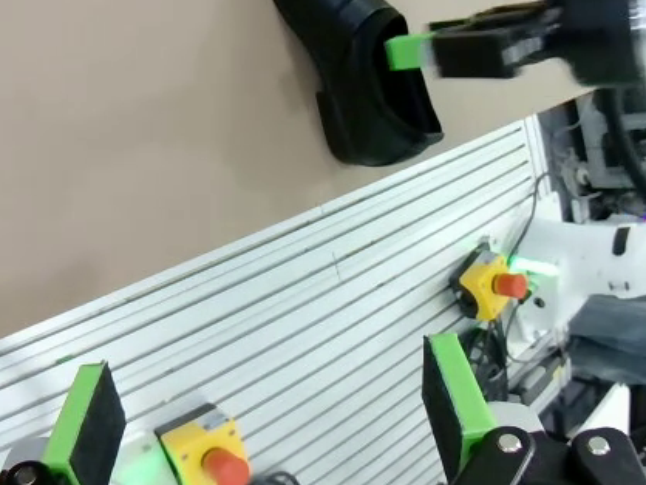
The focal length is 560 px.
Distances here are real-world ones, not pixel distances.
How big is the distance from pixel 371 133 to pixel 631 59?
0.739ft

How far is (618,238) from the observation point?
793mm

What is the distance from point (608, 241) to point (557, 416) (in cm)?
201.9

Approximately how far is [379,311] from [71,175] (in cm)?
48.7

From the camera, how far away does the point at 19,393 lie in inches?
18.89

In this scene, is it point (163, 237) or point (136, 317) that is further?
point (136, 317)

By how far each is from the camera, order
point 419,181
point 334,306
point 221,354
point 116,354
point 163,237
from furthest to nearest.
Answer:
1. point 419,181
2. point 334,306
3. point 221,354
4. point 116,354
5. point 163,237

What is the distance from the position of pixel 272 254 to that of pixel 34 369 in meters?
0.295

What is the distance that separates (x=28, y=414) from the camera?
48.6 cm

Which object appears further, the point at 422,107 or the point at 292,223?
the point at 292,223

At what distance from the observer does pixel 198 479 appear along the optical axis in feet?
1.774

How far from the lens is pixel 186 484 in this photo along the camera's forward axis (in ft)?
1.770

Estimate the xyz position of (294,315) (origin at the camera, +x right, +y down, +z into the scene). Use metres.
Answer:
(-0.034, 0.089, 0.674)

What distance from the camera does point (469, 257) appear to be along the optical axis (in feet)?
2.843

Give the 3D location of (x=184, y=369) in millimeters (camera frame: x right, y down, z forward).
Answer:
(-148, 141, 589)

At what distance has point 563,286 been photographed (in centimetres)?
86.5

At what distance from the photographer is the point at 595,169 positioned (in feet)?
8.404

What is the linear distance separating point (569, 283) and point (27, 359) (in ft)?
2.574

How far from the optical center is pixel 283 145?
0.480 meters

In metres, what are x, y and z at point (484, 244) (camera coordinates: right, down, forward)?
(0.261, 0.006, 0.881)

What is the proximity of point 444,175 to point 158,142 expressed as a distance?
0.513 m

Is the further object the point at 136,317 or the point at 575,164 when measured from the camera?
the point at 575,164

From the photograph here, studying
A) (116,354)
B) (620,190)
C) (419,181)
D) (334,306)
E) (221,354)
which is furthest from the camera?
(620,190)
